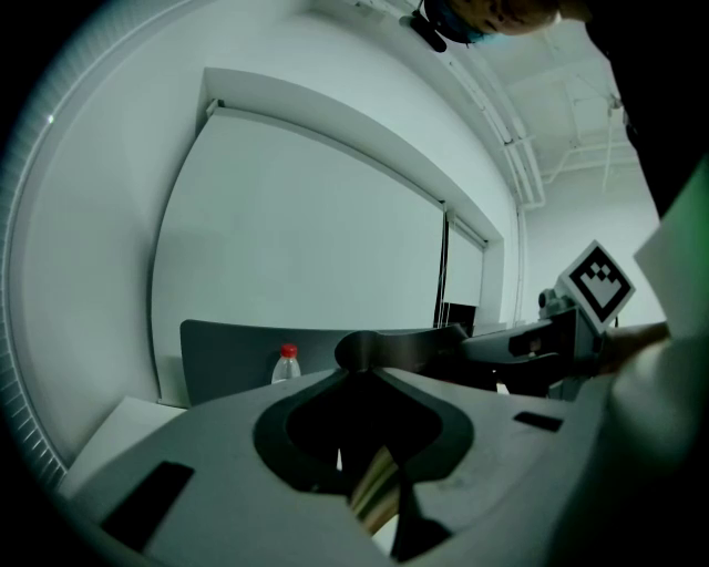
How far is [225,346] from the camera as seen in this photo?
292mm

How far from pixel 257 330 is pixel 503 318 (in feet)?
6.328

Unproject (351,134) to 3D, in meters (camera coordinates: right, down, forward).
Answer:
(-0.017, -0.645, 0.580)

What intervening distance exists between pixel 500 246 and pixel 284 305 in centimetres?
185.7

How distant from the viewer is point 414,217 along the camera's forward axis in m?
0.824

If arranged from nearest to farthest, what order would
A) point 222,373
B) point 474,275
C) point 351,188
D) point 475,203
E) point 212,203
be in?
point 222,373, point 212,203, point 351,188, point 475,203, point 474,275

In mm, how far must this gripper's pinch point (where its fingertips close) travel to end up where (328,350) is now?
329

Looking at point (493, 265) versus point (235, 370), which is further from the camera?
point (493, 265)

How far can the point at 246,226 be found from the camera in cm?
45.9

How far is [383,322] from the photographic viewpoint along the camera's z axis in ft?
2.401

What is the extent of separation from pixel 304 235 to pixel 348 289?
10.21 inches

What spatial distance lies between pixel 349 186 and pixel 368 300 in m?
0.483

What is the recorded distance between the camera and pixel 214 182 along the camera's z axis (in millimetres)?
393

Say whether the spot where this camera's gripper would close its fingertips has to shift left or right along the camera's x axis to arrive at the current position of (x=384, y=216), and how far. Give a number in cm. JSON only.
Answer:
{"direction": "right", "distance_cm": 12.5}

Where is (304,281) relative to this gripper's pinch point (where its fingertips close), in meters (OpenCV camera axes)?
(-0.185, -0.059, 0.448)

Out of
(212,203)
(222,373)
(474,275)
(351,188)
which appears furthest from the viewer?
(474,275)

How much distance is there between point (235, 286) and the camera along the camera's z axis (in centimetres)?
45.0

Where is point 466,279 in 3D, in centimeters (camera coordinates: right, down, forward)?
(91.8, -3.1, 123.0)

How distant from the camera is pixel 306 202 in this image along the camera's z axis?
0.551 meters

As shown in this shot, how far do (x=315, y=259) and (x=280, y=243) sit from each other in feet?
0.426

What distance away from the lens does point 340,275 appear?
2.048 ft

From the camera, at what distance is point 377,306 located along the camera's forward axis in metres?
0.711

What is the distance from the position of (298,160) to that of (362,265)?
1.585 ft

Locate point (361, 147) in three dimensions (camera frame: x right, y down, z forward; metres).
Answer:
(0.028, -0.632, 0.650)

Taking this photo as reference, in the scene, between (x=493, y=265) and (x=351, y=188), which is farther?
(x=493, y=265)

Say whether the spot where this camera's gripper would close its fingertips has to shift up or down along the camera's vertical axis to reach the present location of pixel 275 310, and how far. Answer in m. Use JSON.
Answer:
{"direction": "down", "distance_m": 0.036}

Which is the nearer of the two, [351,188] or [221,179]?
[221,179]
